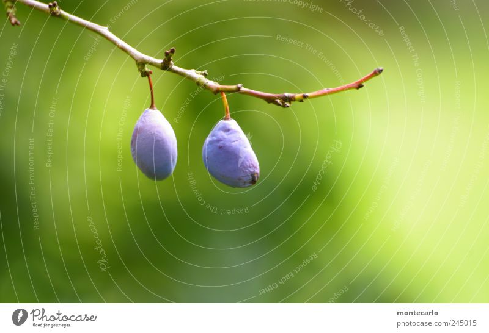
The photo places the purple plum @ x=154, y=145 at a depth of 0.410 meters.
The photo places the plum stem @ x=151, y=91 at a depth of 0.420 meters.
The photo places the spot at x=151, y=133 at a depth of 0.414 meters.
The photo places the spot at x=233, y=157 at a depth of 0.410 meters.
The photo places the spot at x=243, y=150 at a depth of 0.414 meters.
